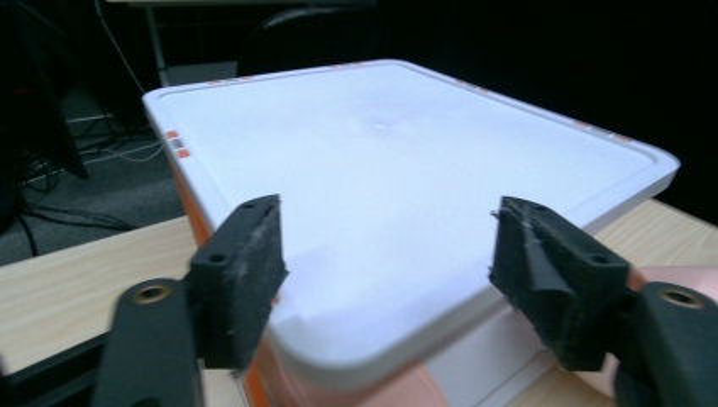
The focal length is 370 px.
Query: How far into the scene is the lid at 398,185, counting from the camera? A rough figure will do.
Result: 0.17 m.
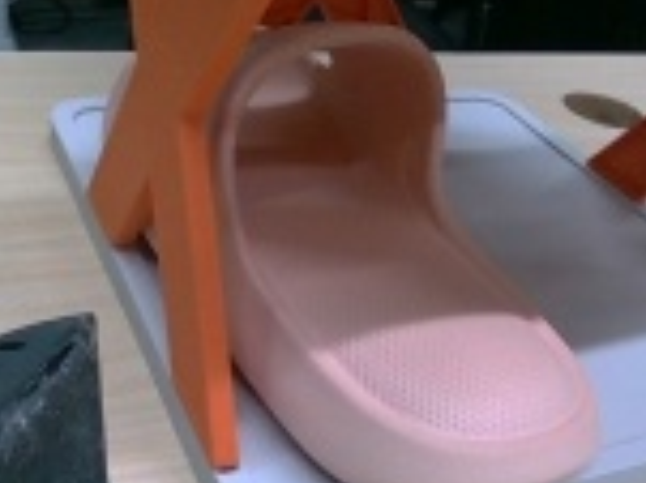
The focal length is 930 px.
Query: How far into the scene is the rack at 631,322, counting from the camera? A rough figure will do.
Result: 0.33 m.
